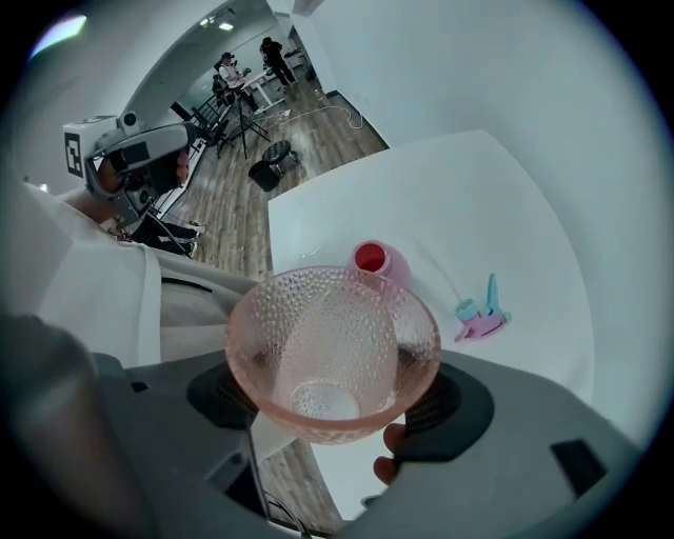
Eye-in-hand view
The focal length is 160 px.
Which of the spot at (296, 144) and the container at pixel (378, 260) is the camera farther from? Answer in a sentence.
Between the spot at (296, 144) and the container at pixel (378, 260), the object deeper in the scene is the spot at (296, 144).
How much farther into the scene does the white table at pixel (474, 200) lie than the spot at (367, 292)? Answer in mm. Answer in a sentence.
The depth offset of the white table at pixel (474, 200) relative to the spot at (367, 292) is 119 mm.
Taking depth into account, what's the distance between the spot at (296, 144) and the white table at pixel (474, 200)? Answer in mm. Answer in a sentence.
The segment joining the spot at (296, 144) and the white table at pixel (474, 200) has a length of 2157 mm.
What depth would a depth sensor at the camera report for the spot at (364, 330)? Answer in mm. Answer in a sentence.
The camera sees the spot at (364, 330) at a depth of 96 mm.
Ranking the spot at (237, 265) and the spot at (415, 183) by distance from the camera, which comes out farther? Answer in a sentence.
Comparing the spot at (237, 265) with the spot at (415, 183), the object at greater depth is the spot at (237, 265).
